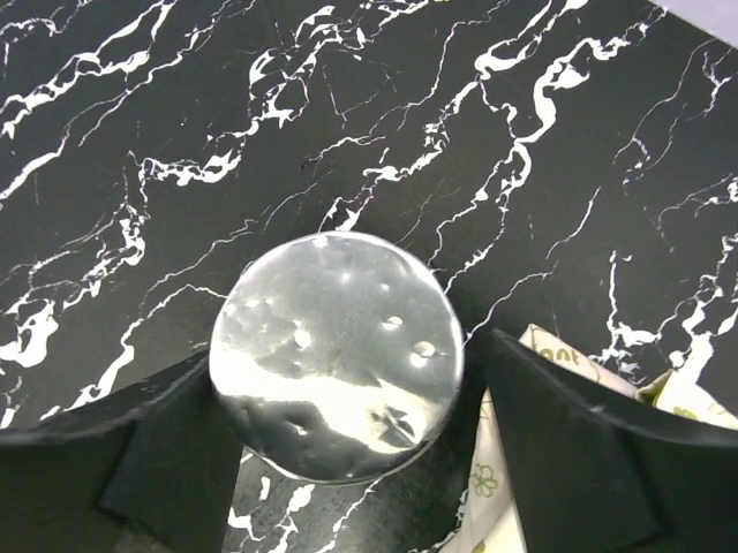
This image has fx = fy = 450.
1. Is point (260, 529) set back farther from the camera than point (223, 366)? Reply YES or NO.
YES
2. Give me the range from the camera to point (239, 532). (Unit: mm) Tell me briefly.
Roughly 229 millimeters.
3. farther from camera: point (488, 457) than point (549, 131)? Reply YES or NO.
NO
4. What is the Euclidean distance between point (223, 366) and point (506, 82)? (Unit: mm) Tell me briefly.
Straight line: 259 millimeters.
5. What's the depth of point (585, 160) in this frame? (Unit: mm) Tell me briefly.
Depth: 264 millimeters.
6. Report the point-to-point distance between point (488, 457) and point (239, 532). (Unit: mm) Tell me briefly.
Around 133 millimeters, point to point.
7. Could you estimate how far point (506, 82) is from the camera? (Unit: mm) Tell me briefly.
Close to 280 millimeters.
